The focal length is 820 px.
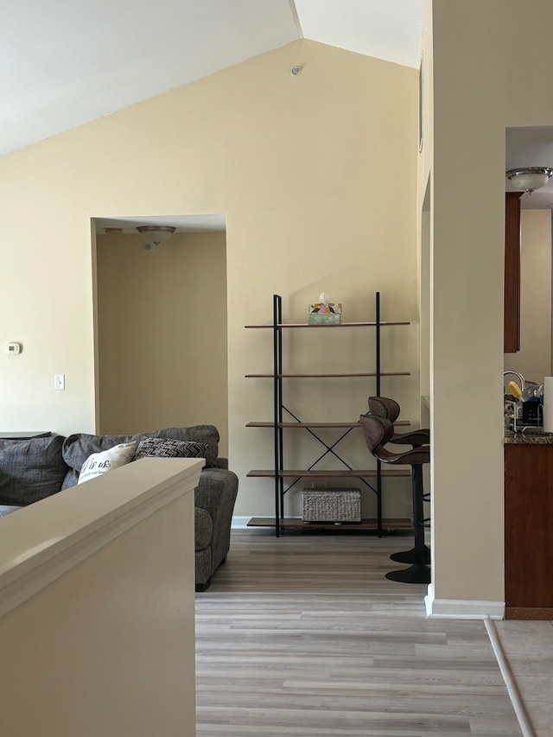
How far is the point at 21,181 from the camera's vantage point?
6.20 metres

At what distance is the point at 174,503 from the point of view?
88.2 inches

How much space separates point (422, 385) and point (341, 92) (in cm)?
224

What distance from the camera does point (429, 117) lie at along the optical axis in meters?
4.50

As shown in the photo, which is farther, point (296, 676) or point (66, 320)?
point (66, 320)

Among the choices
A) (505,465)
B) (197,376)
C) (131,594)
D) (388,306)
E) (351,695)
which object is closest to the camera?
(131,594)

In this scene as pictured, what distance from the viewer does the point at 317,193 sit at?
242 inches

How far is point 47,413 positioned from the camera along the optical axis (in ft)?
20.4

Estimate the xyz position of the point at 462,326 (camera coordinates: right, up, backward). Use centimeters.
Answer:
(91, 21, -400)

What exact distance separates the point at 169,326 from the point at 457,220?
13.8 feet

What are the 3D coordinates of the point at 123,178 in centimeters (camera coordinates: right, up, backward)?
(-115, 143, -618)

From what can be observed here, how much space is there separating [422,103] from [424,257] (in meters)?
1.07

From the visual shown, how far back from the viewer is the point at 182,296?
7.73 m

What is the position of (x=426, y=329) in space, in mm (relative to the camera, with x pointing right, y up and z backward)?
(1071, 278, -5879)

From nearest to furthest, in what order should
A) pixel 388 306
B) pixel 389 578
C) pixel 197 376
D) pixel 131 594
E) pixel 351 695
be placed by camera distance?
pixel 131 594 → pixel 351 695 → pixel 389 578 → pixel 388 306 → pixel 197 376

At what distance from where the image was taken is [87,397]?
6180 millimetres

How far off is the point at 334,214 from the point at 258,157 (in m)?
0.71

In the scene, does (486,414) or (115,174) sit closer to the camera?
(486,414)

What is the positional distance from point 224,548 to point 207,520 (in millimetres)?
511

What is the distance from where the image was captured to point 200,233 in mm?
7676

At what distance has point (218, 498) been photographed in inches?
185

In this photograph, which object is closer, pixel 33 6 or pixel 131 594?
pixel 131 594

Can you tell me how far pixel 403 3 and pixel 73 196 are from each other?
281 centimetres
